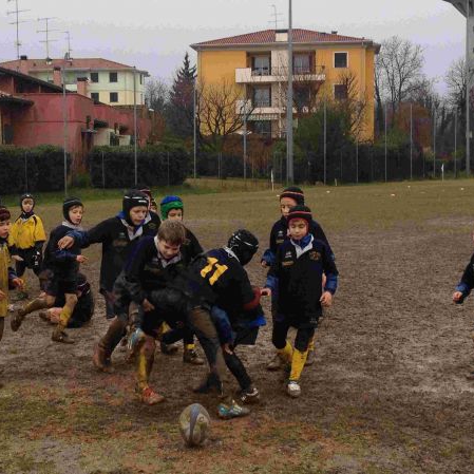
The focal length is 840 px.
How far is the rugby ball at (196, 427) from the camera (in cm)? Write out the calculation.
Edges: (194, 403), (194, 447)
Physical span ≈ 28.1 cm
Span in the image = 447 - 403 = 44 px
Depth = focal length * physical span / span in the image = 840 * 28.1 / 44 = 536.5 cm
